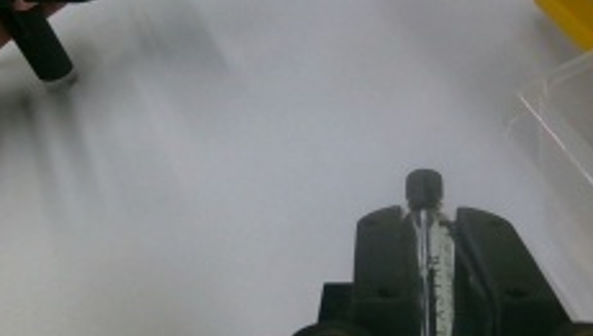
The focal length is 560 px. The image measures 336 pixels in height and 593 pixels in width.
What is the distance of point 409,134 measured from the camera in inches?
11.33

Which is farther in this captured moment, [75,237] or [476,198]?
[75,237]

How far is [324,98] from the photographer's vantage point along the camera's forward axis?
325mm

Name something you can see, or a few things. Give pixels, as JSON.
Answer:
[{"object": "slim clear vial", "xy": [435, 324]}]

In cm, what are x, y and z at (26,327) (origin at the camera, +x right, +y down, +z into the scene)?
(-13.5, 8.1, 29.7)

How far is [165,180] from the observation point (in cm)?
32.7

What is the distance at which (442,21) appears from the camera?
0.331 metres

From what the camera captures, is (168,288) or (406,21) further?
(406,21)

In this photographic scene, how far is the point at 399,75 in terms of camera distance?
316mm

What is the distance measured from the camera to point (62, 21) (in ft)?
1.542

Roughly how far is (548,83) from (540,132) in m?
0.015

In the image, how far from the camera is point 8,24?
37.6 cm

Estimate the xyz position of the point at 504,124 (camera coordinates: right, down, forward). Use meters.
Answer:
(0.104, -0.022, 0.271)

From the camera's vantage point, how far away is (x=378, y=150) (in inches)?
11.36

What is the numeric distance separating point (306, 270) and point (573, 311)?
119mm

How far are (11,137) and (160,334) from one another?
8.06 inches

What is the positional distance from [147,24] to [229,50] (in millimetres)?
83

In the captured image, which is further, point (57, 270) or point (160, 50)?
point (160, 50)
